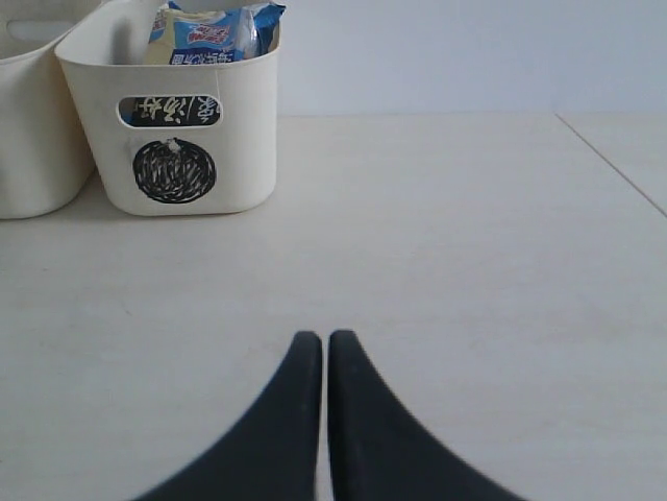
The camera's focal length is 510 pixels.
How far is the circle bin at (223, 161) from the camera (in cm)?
40.0
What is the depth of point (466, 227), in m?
0.462
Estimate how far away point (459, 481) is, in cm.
6.3
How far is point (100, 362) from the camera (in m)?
0.332
